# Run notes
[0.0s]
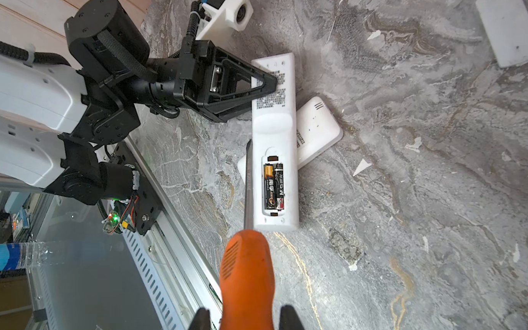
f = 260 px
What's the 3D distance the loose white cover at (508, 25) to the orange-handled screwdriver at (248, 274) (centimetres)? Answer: About 27.9 centimetres.
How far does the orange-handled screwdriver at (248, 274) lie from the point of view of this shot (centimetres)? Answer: Roughly 9.0 centimetres from the viewpoint.
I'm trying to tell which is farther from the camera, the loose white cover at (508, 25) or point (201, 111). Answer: The more distant is point (201, 111).
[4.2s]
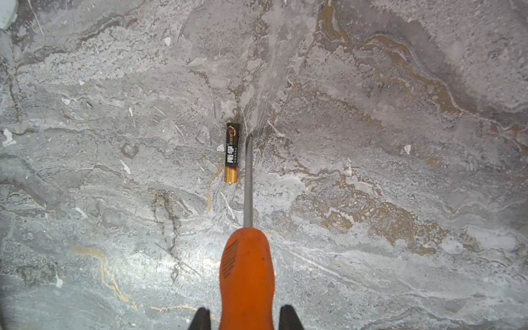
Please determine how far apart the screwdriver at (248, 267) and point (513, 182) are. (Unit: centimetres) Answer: Straight line: 22.7 centimetres.
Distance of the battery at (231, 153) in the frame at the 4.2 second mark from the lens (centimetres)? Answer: 19.6 centimetres or so.
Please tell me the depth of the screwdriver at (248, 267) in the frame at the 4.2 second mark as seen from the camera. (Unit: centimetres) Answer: 9.3 centimetres, roughly.
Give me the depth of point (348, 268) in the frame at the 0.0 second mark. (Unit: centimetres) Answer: That's 26.4 centimetres.
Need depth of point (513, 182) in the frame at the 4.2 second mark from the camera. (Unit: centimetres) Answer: 21.1 centimetres, roughly.
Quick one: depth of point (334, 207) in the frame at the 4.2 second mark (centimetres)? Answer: It's roughly 20.9 centimetres from the lens.
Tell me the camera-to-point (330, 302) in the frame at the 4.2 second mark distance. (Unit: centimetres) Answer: The camera is 21.6 centimetres from point (330, 302) in the frame at the 4.2 second mark.
